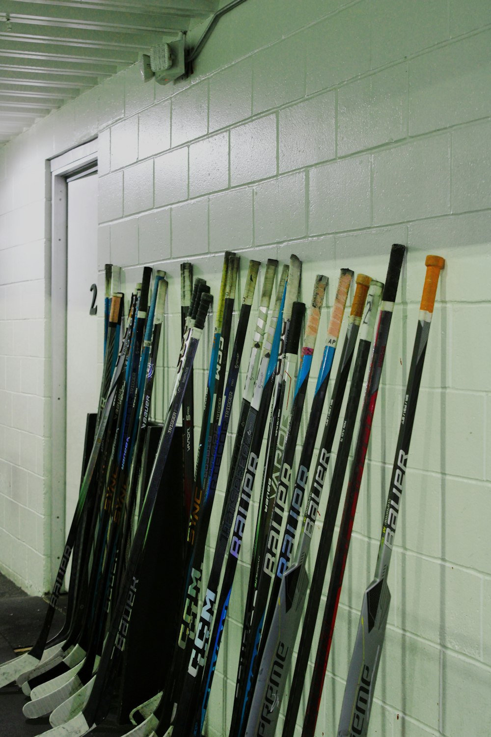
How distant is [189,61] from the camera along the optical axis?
235 cm

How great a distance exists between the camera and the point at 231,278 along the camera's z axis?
84.5 inches

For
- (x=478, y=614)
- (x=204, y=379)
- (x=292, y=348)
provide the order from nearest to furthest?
(x=478, y=614) < (x=292, y=348) < (x=204, y=379)

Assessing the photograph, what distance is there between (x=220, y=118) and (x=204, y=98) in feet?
0.44

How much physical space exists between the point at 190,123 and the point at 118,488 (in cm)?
142

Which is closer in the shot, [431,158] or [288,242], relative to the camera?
[431,158]

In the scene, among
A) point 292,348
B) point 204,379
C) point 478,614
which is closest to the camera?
point 478,614

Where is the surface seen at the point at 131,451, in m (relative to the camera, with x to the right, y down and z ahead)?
(-0.46, 0.33, 2.57)

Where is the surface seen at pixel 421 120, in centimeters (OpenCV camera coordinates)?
(43, -61, 158)

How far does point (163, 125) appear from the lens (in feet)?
8.25

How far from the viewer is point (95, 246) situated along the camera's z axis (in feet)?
10.7

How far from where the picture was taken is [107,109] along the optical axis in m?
2.91

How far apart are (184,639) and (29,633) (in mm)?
1332

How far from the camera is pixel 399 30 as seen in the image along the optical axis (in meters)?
1.62

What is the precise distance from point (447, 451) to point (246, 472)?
62cm

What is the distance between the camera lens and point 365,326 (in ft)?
5.55

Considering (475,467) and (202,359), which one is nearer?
(475,467)

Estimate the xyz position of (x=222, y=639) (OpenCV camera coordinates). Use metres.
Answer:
(-0.08, 0.94, 2.23)

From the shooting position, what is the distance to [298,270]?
191cm

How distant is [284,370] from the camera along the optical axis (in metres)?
1.90

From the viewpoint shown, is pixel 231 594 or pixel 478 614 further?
pixel 231 594

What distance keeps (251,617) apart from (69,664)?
3.48 feet

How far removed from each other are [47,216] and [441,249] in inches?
102
